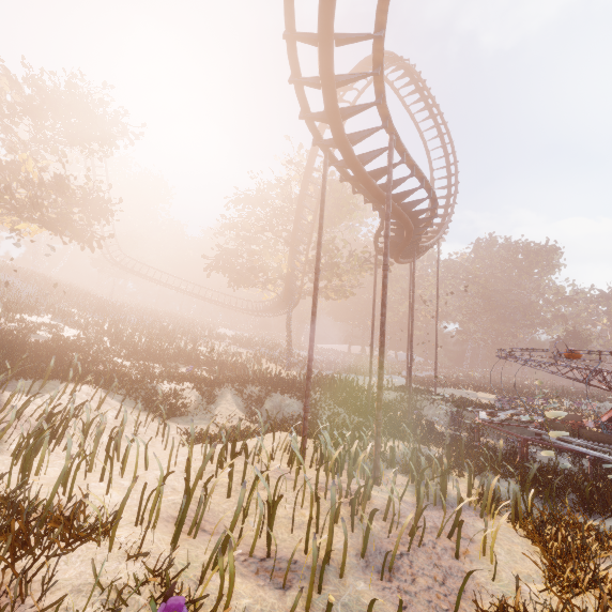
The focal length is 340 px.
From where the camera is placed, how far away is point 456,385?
1362 inches

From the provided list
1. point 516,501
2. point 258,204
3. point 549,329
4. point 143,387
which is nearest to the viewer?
point 516,501

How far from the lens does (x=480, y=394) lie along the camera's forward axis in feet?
106

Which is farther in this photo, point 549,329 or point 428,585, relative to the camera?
point 549,329

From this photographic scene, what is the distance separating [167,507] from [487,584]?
533 centimetres

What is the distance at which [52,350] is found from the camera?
49.3 feet

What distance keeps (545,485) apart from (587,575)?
549 centimetres

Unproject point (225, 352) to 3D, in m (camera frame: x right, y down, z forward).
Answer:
(-7.40, 4.16, 31.07)

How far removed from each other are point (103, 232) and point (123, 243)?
543 inches

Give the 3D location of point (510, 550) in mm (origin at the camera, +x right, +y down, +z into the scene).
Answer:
(3915, 4672, 6879)

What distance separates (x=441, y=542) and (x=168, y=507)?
4973 millimetres

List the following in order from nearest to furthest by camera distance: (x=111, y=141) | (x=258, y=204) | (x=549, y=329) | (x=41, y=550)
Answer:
(x=41, y=550), (x=111, y=141), (x=258, y=204), (x=549, y=329)

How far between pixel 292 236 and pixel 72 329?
17.1m

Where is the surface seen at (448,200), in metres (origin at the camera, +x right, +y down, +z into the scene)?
(11.89, -8.88, 28.73)

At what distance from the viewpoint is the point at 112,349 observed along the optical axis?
20.6 m

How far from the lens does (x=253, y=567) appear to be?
15.5ft

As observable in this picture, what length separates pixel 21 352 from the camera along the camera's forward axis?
13.5 metres

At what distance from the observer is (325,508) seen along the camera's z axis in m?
6.70

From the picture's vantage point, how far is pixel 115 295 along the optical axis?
2529 inches

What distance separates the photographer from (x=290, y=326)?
3259cm

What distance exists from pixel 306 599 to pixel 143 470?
4435mm

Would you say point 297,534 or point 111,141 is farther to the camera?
point 111,141
